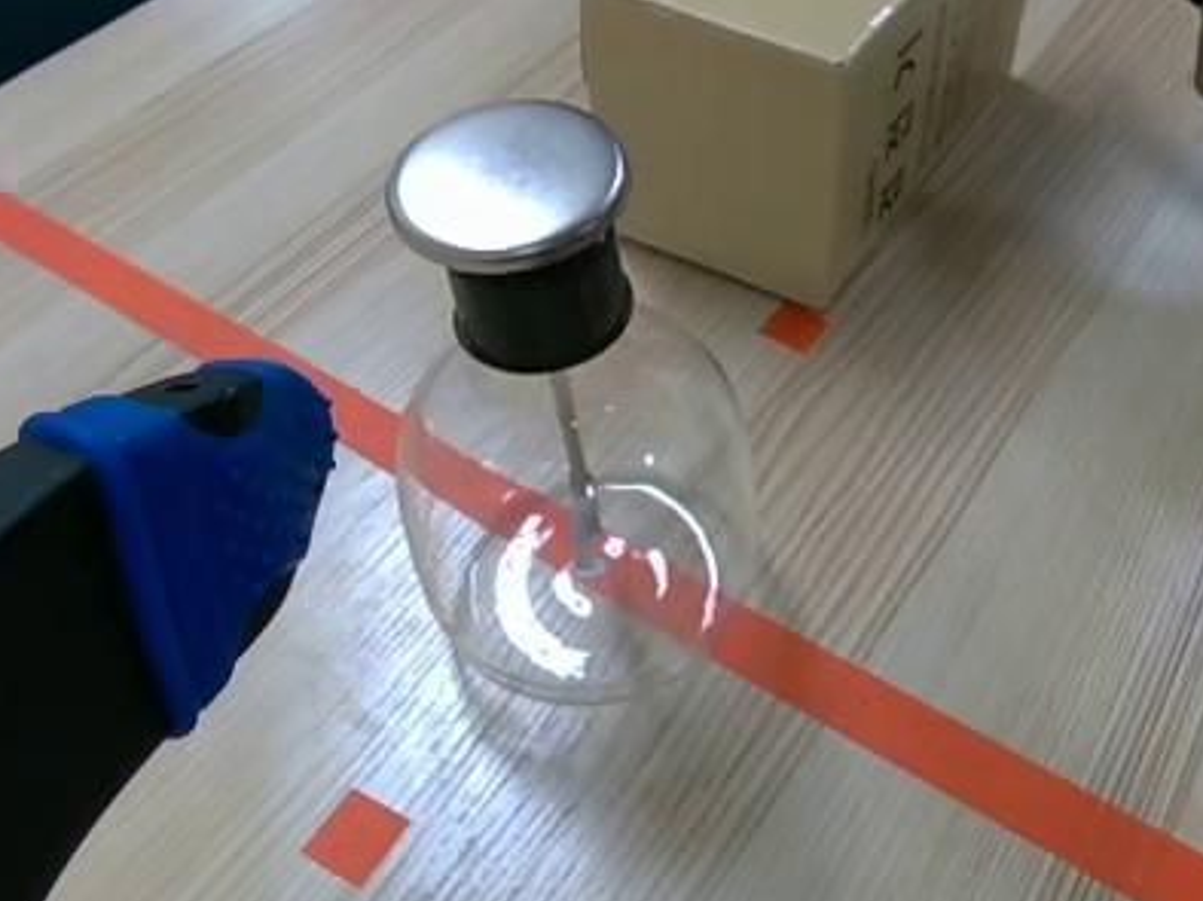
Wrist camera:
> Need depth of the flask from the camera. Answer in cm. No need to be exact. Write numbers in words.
Twenty-eight centimetres.
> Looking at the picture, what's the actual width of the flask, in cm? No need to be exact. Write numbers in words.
Eight centimetres.
